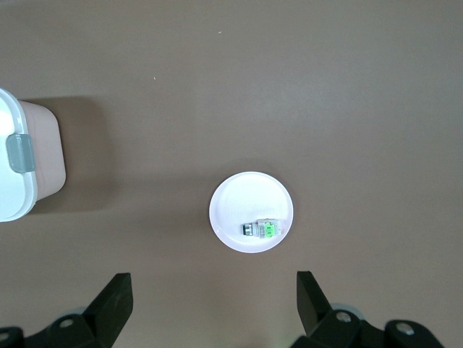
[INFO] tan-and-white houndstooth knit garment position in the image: Not in frame.
[INFO] white lidded box position in the image: (22,188)
[INFO] white-and-green switch position in the image: (260,230)
